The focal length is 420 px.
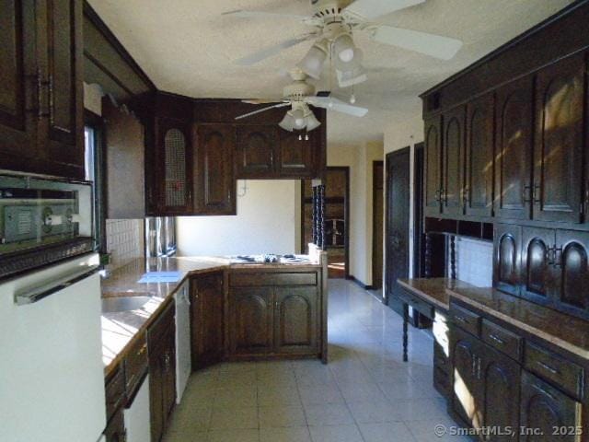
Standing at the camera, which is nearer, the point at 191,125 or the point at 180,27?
the point at 180,27

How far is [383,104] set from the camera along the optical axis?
4180 millimetres

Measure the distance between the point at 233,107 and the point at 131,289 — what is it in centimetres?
195

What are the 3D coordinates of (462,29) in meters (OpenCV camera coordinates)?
(0.92, -1.05, 2.32)

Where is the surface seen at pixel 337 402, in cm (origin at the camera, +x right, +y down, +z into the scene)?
(31, 132, 309)

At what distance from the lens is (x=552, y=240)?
2258 millimetres

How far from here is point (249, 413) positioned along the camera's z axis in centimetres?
295

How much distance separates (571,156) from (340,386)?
230 centimetres

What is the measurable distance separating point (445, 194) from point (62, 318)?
3001mm

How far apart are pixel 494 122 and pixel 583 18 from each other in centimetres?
80

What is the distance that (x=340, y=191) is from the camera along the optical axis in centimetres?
889

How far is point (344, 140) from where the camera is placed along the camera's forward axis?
21.9 ft

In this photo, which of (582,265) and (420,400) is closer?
(582,265)

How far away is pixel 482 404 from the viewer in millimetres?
2340

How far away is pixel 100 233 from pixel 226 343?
4.82 feet

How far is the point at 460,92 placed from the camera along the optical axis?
318 cm

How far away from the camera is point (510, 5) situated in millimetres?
2061

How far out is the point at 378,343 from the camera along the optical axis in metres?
4.33

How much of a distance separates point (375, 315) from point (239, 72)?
3567mm

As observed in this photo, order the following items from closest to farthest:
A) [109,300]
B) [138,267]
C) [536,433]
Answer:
[536,433] < [109,300] < [138,267]

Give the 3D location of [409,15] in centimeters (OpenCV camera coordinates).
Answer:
(58, -104, 214)

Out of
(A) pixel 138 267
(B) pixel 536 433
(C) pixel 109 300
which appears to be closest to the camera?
(B) pixel 536 433
